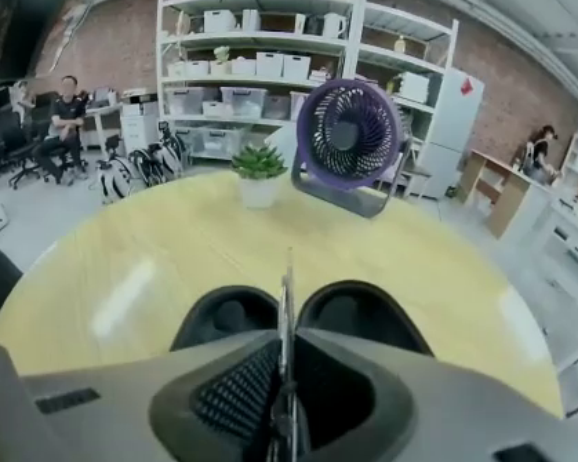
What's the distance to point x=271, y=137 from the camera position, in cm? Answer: 140.9 cm
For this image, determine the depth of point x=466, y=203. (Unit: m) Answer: 2.378 m
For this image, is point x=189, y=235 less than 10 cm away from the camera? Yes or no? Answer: No
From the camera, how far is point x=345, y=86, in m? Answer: 0.218 m
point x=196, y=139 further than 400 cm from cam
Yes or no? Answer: No
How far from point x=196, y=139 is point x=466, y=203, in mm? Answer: 3597 mm
